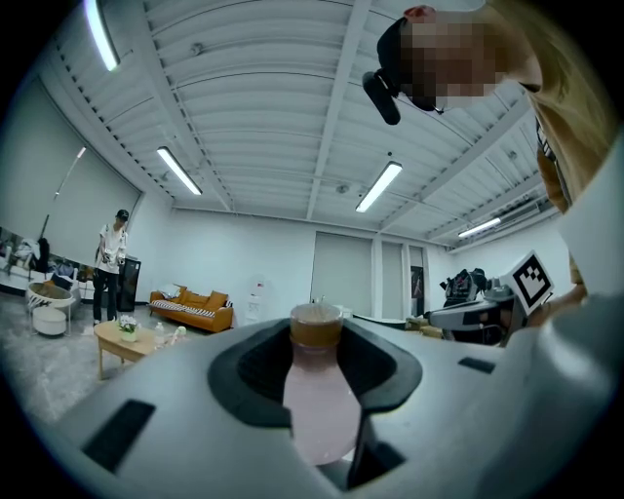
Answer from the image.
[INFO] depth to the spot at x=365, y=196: 212.4 cm
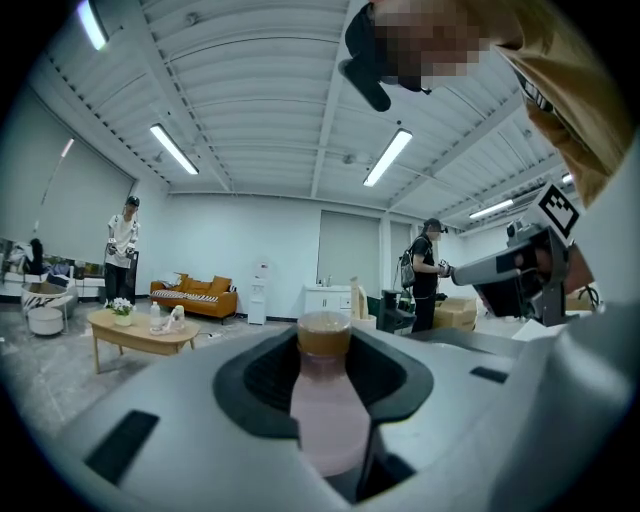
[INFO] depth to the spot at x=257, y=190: 288.0 cm
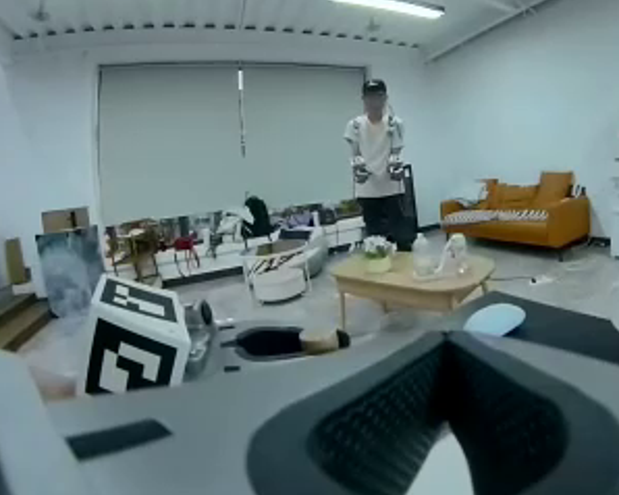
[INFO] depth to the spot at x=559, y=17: 177.5 cm
